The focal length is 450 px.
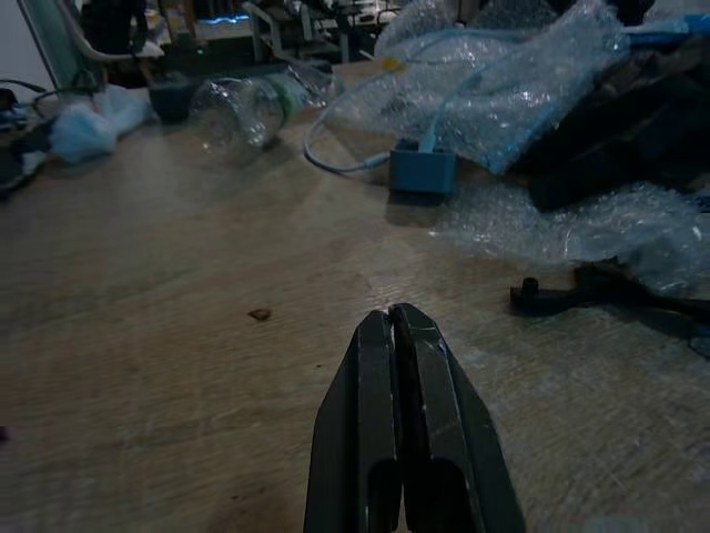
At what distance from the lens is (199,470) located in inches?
6.15

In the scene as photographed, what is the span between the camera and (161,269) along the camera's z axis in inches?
9.90

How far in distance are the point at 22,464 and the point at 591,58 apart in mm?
356

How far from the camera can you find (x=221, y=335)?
0.208m

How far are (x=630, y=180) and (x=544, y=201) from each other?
4.5 centimetres

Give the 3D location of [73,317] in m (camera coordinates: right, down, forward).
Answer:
(-0.140, 0.024, 0.222)

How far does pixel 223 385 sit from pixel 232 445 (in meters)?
0.029

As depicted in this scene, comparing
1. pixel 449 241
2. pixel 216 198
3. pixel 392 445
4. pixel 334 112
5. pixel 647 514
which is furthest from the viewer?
pixel 334 112

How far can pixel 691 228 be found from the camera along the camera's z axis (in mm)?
211

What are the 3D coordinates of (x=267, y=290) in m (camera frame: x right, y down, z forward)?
(-0.047, 0.012, 0.234)

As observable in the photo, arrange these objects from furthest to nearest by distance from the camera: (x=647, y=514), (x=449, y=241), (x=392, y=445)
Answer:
1. (x=449, y=241)
2. (x=647, y=514)
3. (x=392, y=445)

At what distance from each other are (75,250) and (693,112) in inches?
14.23

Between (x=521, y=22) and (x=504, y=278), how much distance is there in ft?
0.996

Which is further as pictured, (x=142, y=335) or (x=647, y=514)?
(x=142, y=335)

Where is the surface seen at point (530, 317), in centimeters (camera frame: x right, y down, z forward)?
(8.1, 2.3, 21.4)

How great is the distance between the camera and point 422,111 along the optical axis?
319 mm

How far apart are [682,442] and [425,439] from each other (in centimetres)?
14.5

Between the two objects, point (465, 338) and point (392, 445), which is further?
point (465, 338)

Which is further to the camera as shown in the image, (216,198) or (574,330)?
(216,198)

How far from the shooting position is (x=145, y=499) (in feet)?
0.487

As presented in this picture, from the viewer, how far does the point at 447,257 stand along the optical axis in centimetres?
25.0

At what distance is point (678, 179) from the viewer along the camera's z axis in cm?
24.0

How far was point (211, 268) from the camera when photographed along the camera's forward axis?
25.1cm
